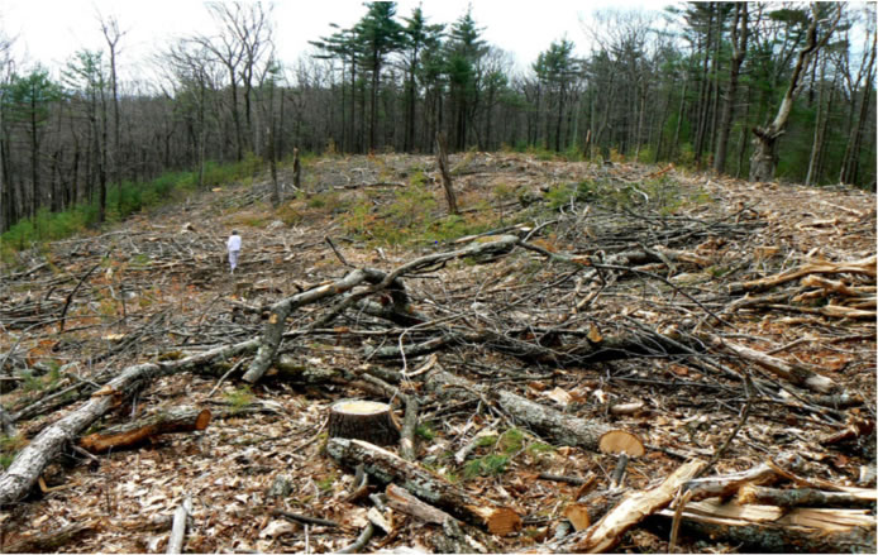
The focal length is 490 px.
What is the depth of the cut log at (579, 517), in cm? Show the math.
Endpoints: (577, 502), (577, 531)
Real size ≈ 13.7 cm
Size in the image = 531 − 502 = 29 px
Depth = focal length × real size ÷ size in the image = 490 × 13.7 ÷ 29 = 231.5 cm
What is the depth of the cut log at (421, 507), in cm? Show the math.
Endpoints: (384, 490), (444, 524)
Real size ≈ 36.1 cm
Size in the image = √((444 − 384)² + (524 − 490)²) = 69 px
Depth = focal length × real size ÷ size in the image = 490 × 36.1 ÷ 69 = 256.4 cm
